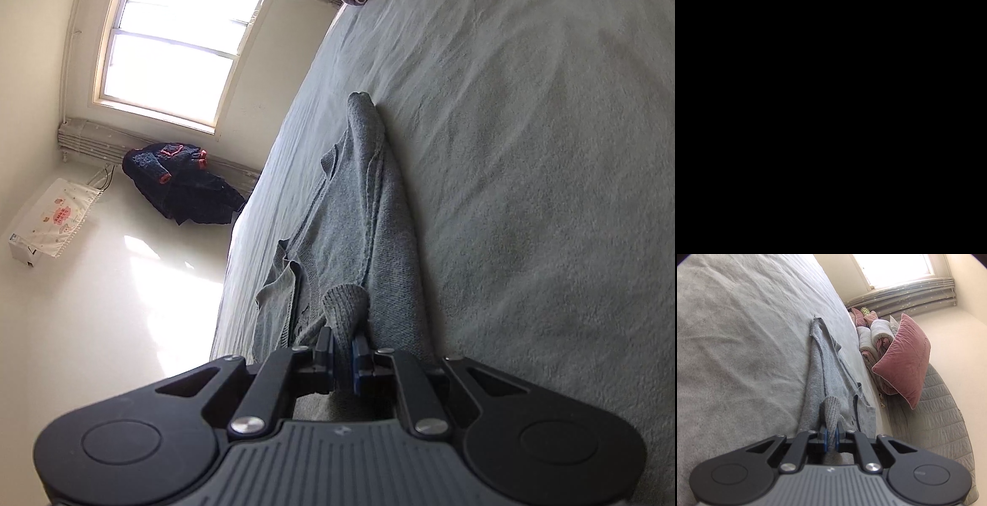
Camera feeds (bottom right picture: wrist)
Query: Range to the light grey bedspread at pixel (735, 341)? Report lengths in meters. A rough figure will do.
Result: around 0.09 meters
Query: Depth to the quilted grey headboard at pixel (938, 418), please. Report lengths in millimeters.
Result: around 883 millimeters
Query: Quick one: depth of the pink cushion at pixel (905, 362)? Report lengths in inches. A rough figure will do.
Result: around 31 inches
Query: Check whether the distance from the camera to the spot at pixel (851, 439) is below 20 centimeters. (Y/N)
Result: Y
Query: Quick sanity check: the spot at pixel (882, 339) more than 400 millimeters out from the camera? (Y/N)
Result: Y
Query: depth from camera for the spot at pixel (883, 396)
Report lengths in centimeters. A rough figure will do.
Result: around 111 centimeters
